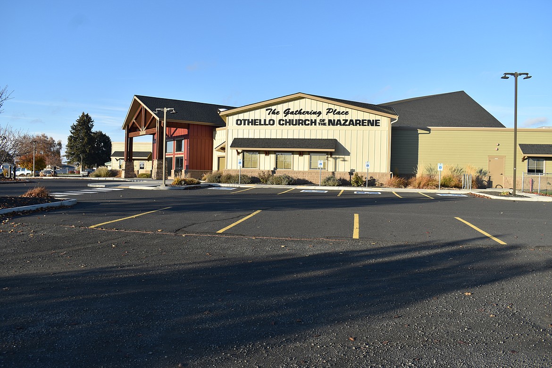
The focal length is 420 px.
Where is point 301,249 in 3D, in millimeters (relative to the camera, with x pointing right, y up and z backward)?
(465, -1204, -7656)

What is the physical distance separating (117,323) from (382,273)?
365cm

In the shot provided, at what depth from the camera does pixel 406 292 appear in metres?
5.06

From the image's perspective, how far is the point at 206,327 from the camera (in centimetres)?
393

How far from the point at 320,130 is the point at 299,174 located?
3889 mm

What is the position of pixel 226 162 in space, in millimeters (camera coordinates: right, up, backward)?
(-4159, 1833, -34719)

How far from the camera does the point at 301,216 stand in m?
12.3

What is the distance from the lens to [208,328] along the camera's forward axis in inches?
154

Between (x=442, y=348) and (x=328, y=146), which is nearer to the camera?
(x=442, y=348)

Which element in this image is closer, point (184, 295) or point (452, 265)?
point (184, 295)

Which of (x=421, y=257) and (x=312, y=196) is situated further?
(x=312, y=196)

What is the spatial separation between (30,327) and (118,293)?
1167 millimetres

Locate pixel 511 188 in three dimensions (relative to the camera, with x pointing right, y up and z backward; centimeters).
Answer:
(1770, -37, -3128)

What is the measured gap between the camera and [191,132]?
128ft

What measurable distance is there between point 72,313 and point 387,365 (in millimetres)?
3122

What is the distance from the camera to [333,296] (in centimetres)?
486

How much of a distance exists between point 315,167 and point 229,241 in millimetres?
25087

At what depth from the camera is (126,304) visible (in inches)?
180

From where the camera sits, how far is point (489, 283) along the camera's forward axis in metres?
5.51

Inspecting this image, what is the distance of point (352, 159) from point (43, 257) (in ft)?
90.7

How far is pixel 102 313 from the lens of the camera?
4.26 m

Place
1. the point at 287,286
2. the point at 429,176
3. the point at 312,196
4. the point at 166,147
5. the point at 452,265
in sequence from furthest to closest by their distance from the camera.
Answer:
1. the point at 166,147
2. the point at 429,176
3. the point at 312,196
4. the point at 452,265
5. the point at 287,286

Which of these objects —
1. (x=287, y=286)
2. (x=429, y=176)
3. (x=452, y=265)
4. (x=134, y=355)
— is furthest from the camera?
(x=429, y=176)
